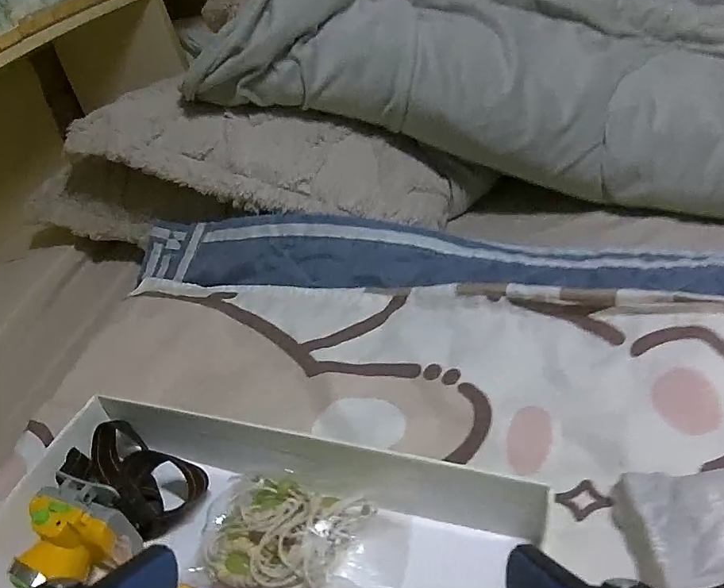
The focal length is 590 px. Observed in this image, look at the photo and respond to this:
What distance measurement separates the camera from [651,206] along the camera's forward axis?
20.73 inches

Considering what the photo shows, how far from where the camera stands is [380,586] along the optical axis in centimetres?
28.7

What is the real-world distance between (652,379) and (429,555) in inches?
6.99

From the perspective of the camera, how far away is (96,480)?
0.335 m

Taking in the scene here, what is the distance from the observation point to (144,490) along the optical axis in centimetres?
34.2

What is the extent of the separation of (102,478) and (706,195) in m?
0.555

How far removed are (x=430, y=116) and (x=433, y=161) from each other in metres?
0.070

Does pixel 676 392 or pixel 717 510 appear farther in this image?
pixel 676 392

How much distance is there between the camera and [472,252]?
505 mm

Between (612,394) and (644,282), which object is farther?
(644,282)

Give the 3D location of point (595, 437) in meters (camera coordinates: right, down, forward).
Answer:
(0.141, 0.082, 0.329)

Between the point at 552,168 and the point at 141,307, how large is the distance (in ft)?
1.302

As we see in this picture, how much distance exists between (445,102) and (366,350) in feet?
0.805

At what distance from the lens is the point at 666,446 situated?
307 mm

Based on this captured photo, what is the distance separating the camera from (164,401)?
43.1 cm

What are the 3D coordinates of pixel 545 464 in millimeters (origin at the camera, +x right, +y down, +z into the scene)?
(109, 98, 328)

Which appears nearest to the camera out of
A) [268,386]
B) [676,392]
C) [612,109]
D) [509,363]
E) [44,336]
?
[676,392]

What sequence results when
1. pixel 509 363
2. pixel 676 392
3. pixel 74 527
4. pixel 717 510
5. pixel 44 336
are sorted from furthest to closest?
pixel 44 336
pixel 509 363
pixel 676 392
pixel 74 527
pixel 717 510

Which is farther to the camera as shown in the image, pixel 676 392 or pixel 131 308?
pixel 131 308

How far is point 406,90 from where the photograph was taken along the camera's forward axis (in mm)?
521

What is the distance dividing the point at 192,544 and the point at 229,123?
389mm

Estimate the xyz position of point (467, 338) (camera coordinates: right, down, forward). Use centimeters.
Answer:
(7.4, 3.0, 41.2)

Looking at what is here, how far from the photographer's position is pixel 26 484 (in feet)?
1.090
